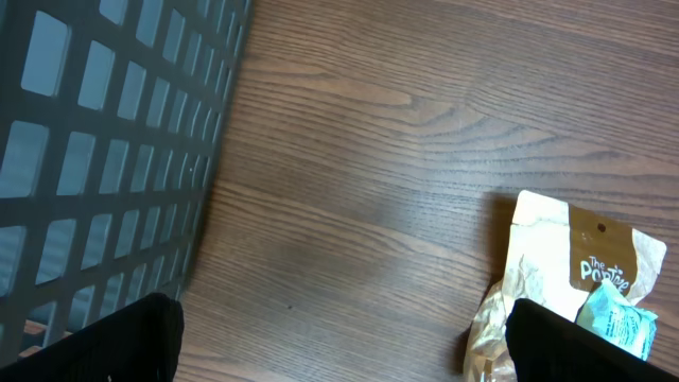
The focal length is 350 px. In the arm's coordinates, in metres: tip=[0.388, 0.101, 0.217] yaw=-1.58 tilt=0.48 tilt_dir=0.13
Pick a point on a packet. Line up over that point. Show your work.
Packet: at (621, 323)
Where the gripper would land: (355, 233)
Offset right in the image ≈ 0.186 m
Offset up in the image ≈ -0.051 m
Image right, in the arm's axes = (cos(yaw), sin(yaw)) = (cos(-1.58), sin(-1.58)) = (-0.009, -1.000)
Image up, in the arm's axes = (-sin(yaw), cos(yaw)) = (1.000, -0.009)
Move = offset right × image right + offset up × image up = 0.186 × (-0.009, -1.000) + (-0.051) × (1.000, -0.009) = (-0.053, -0.186) m
New position = tip + move = (0.388, 0.101) + (-0.053, -0.186) = (0.335, -0.085) m
Length of the move = √((-0.053)² + (-0.186)²) = 0.193 m
Lined up to begin with (within 0.02 m)? 0.193 ≥ 0.02, so no
